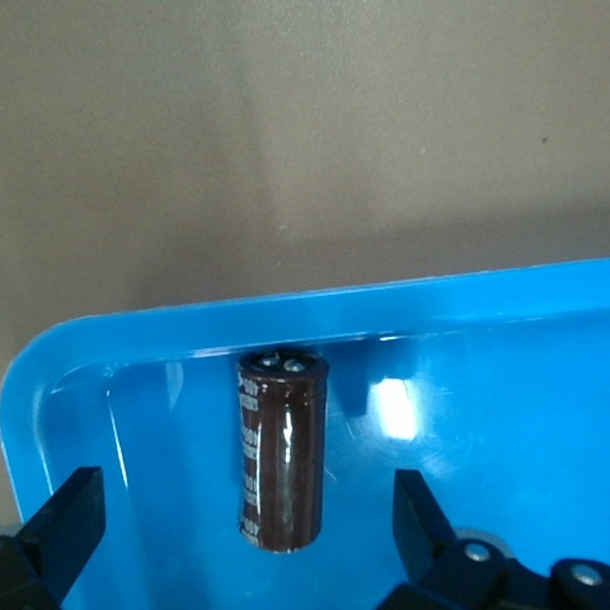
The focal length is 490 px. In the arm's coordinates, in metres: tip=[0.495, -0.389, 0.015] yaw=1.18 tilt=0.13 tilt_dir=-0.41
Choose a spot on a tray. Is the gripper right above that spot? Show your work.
Tray: at (581, 381)
Where the gripper would land: (248, 496)
Gap right in the image ≈ 0.119 m
Gap up in the image ≈ 0.031 m
Image right, in the arm's axes = (cos(yaw), sin(yaw)) = (cos(1.18), sin(1.18)) = (0.381, 0.925)
Image up, in the arm's axes = (-sin(yaw), cos(yaw)) = (-0.925, 0.381)
Move = gap right × image right + gap up × image up = 0.119 × (0.381, 0.925) + 0.031 × (-0.925, 0.381) = (0.017, 0.122) m
New position = tip + move = (0.495, -0.389) + (0.017, 0.122) = (0.512, -0.267) m
Length of the move = √(0.017² + 0.122²) = 0.123 m
Lined up (within 0.02 m)? 0.123 ≥ 0.02, so no
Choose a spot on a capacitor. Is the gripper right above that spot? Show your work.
Capacitor: at (281, 451)
Where the gripper would land: (248, 496)
Gap right in the image ≈ 0.010 m
Gap up in the image ≈ 0.019 m
Image right, in the arm's axes = (cos(yaw), sin(yaw)) = (cos(1.18), sin(1.18)) = (0.381, 0.925)
Image up, in the arm's axes = (-sin(yaw), cos(yaw)) = (-0.925, 0.381)
Move = gap right × image right + gap up × image up = 0.010 × (0.381, 0.925) + 0.019 × (-0.925, 0.381) = (-0.014, 0.016) m
New position = tip + move = (0.495, -0.389) + (-0.014, 0.016) = (0.481, -0.373) m
Length of the move = √((-0.014)² + 0.016²) = 0.021 m
Lined up (within 0.02 m)? 0.021 ≥ 0.02, so no
